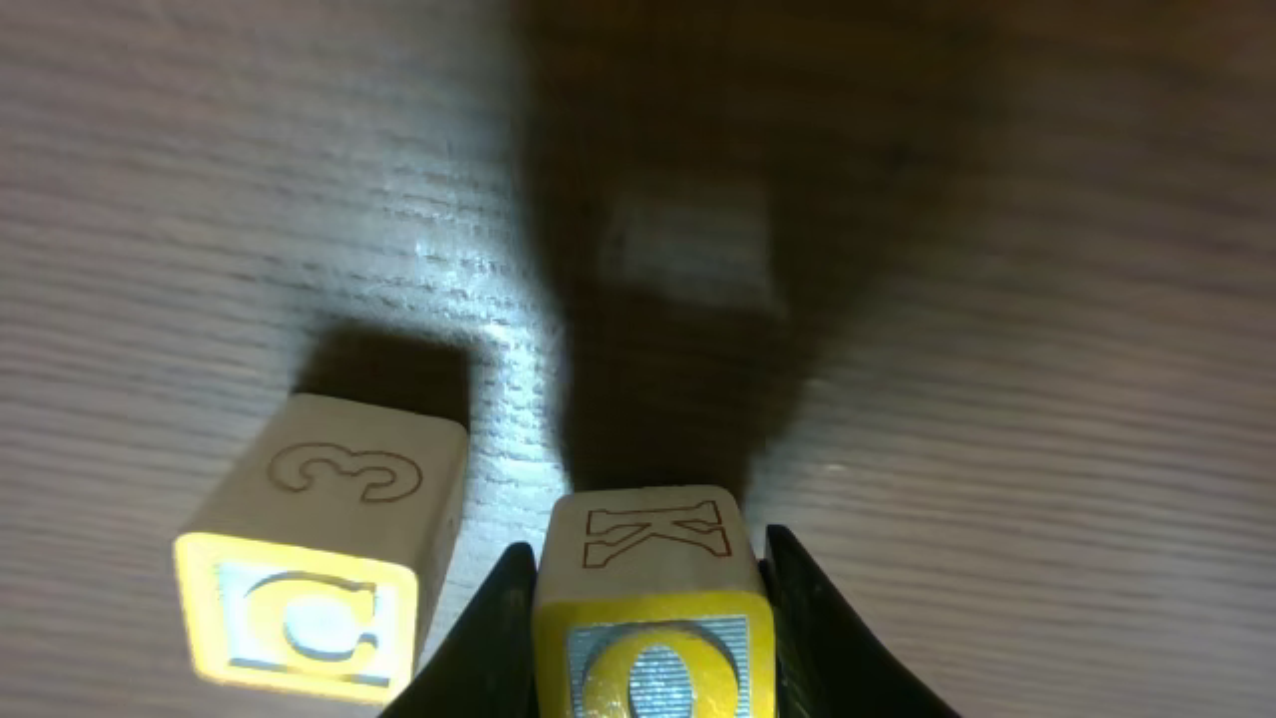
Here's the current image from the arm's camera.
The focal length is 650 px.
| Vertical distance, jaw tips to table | 0.021m |
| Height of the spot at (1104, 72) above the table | 0.000m |
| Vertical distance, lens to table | 0.086m |
